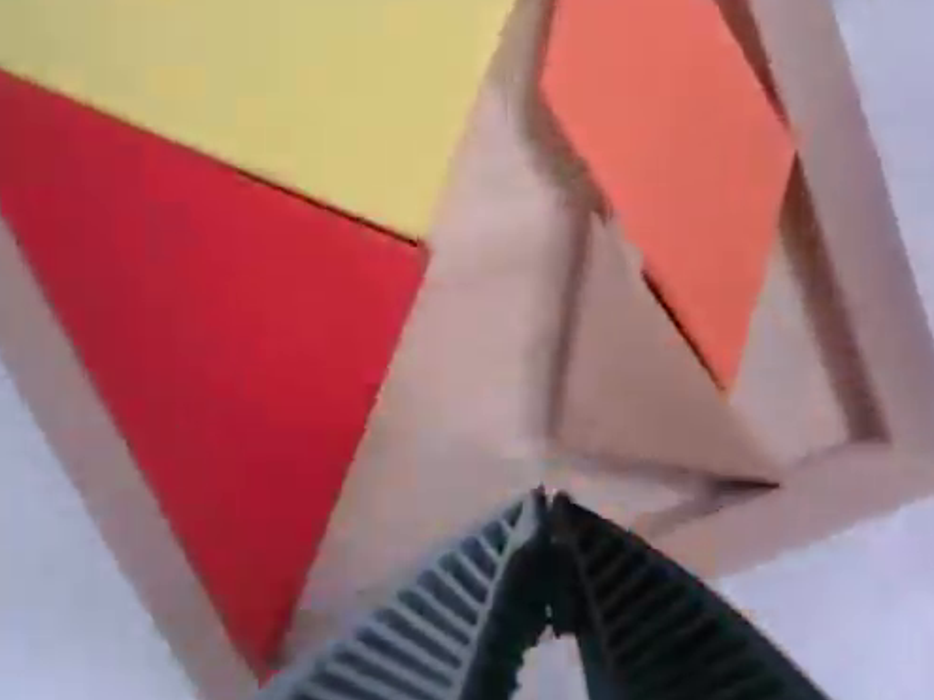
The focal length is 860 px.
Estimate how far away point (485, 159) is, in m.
0.11
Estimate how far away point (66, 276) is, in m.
0.11
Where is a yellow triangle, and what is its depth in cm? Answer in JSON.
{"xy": [280, 29], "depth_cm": 10.6}
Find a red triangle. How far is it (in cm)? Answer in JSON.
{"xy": [204, 350], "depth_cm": 11.6}
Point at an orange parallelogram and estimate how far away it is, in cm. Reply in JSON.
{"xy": [674, 163], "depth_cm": 11.3}
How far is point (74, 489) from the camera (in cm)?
13.1
